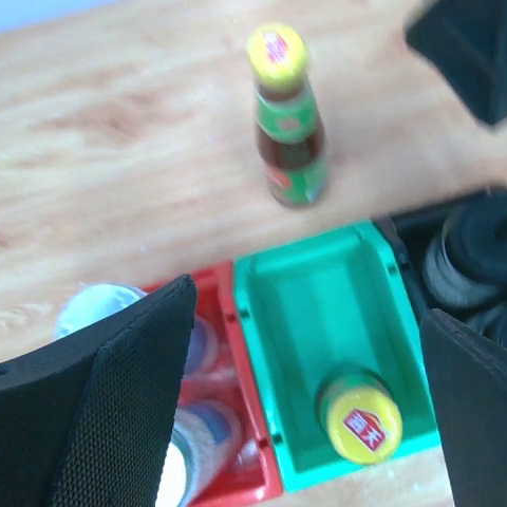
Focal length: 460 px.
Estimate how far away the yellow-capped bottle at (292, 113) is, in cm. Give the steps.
Real size ≈ 4.1 cm
Opposite edges: (257, 117), (318, 111)
Apparent size = √((318 − 257)² + (117 − 111)²) = 61 px
Distance = focal length × real size / apparent size = 460 × 4.1 / 61 = 30.9 cm
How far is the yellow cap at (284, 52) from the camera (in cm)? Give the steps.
Real size ≈ 3.1 cm
Opposite edges: (254, 68), (303, 43)
Apparent size = √((303 − 254)² + (68 − 43)²) = 55 px
Distance = focal length × real size / apparent size = 460 × 3.1 / 55 = 25.9 cm
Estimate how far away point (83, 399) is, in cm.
7.7
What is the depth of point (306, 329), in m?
0.402
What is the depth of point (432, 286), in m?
0.386
